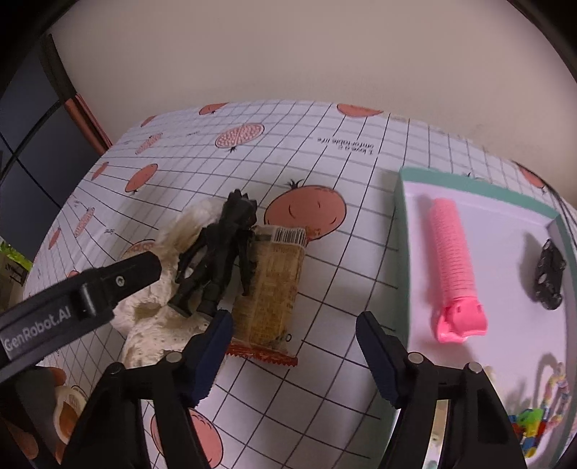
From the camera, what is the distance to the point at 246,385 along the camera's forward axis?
0.13 metres

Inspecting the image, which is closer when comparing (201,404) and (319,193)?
(201,404)

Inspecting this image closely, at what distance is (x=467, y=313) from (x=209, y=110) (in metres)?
0.49

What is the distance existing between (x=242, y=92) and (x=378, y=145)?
13.04 inches

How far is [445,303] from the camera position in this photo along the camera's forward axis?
0.376ft

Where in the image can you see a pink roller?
(454, 263)

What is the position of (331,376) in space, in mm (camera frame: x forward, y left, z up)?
(125, -25, -77)

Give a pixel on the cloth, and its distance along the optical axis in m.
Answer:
[152,325], 0.117 m

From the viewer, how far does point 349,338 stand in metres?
0.14

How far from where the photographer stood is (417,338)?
0.12m

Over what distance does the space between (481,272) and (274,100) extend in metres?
0.39

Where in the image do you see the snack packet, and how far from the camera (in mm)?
(274, 285), 135 mm

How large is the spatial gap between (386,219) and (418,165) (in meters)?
0.09

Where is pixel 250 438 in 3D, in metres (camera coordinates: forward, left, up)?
(0.110, 0.028, -0.123)

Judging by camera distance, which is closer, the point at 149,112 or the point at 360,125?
the point at 360,125

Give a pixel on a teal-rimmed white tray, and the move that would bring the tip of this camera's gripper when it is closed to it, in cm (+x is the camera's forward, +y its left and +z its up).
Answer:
(404, 253), offset (0.4, -7.3, 3.8)

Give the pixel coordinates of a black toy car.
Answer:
[550,274]

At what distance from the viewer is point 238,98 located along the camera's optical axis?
38.2cm

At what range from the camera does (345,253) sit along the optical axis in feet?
0.54

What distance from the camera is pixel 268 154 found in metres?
0.24

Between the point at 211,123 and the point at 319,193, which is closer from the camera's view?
the point at 319,193

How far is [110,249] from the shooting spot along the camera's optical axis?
22.1 cm
